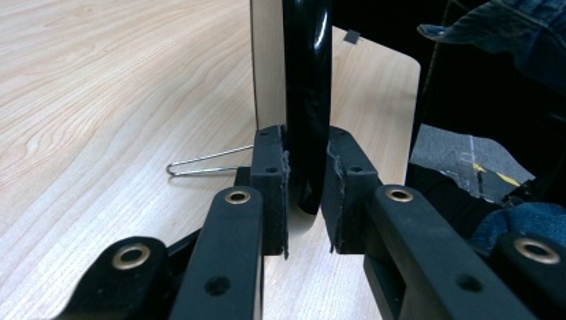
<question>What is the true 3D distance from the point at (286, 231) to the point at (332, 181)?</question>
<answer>2.1 centimeters.</answer>
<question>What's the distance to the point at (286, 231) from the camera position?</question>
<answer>8.7 centimeters.</answer>
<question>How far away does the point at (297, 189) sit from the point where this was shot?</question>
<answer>9.7 centimeters.</answer>
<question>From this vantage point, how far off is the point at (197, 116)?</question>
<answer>27.5 centimeters.</answer>
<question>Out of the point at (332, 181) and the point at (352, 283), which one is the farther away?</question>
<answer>The point at (352, 283).</answer>
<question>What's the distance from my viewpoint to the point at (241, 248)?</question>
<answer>6.0 centimeters.</answer>
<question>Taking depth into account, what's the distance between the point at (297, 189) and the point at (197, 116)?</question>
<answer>20.2 centimeters.</answer>
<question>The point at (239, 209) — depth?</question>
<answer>7.2 centimeters.</answer>
